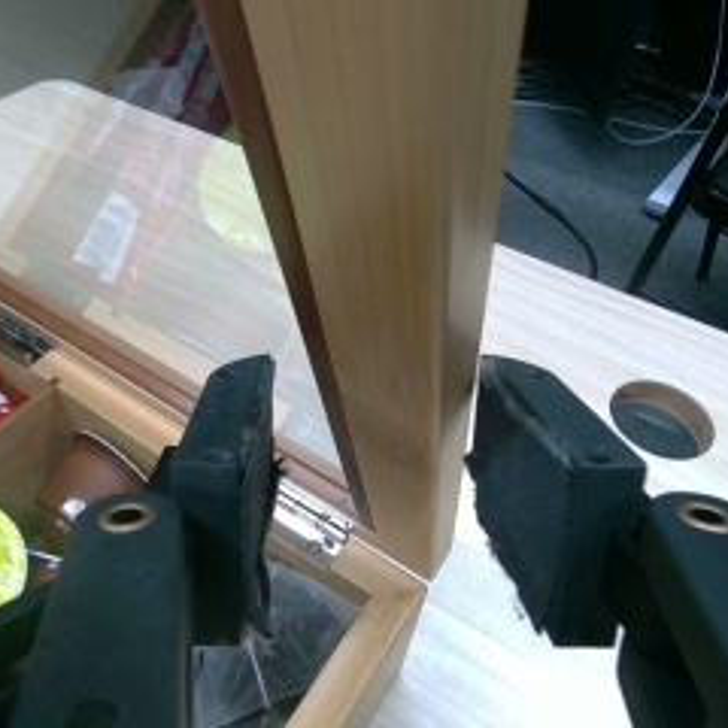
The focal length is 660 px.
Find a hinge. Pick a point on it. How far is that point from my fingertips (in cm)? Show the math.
Where the fingertips would meet: pixel (369, 414), depth ~ 11.2 cm
Hinge: pixel (310, 526), depth ~ 19.9 cm
Forward = object depth - fingertip depth = 19.9 - 11.2 = 8.7 cm
Right of the fingertips ~ -1.1 cm
Down from the fingertips ~ 4.0 cm
Distance = sqrt(forward**2 + right**2 + down**2) = sqrt(8.7**2 + (-1.1)**2 + 4.0**2) = 9.6 cm
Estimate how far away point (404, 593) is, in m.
0.188
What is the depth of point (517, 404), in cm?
8.6
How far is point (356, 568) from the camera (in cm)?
19.3
